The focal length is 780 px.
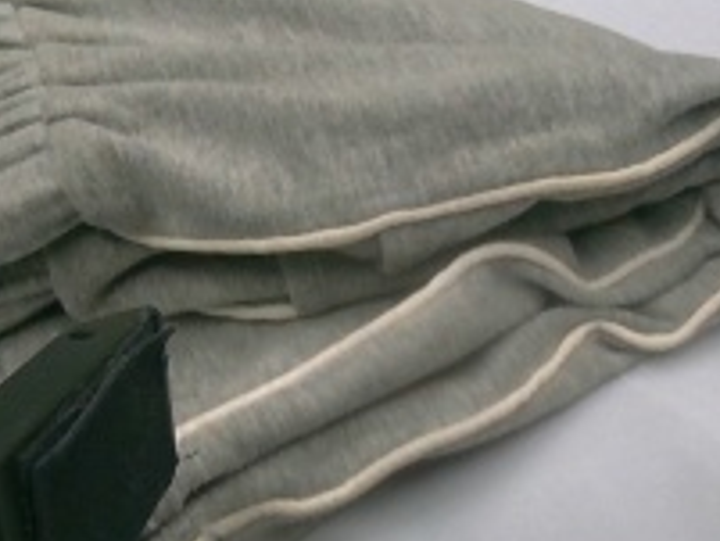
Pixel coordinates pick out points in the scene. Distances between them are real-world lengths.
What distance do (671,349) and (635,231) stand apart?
27mm

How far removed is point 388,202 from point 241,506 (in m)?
0.062

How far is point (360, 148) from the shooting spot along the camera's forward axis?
6.04 inches

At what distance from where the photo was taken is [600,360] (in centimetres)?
15.9

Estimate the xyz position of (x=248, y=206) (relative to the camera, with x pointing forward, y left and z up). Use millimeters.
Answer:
(151, 21, 12)

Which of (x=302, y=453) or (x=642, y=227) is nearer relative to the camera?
(x=302, y=453)

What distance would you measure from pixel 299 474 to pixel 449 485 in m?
0.029

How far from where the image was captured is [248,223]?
15.0 centimetres

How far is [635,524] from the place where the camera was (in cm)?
13.4

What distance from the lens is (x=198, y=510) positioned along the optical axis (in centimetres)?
13.4

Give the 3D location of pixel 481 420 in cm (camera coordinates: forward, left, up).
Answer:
(14.5, -2.3, -2.9)

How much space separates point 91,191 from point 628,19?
21.3 cm

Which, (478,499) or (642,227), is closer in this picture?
(478,499)

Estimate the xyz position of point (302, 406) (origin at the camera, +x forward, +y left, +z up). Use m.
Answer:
(0.138, 0.010, -0.024)

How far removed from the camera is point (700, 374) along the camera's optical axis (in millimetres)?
158

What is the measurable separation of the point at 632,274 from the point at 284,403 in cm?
8.0

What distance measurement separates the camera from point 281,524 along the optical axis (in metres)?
0.139

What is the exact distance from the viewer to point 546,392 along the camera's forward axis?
0.151 metres

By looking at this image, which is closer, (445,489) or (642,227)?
(445,489)

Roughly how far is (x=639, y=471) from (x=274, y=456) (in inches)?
2.71

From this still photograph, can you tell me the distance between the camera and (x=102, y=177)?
14.9cm
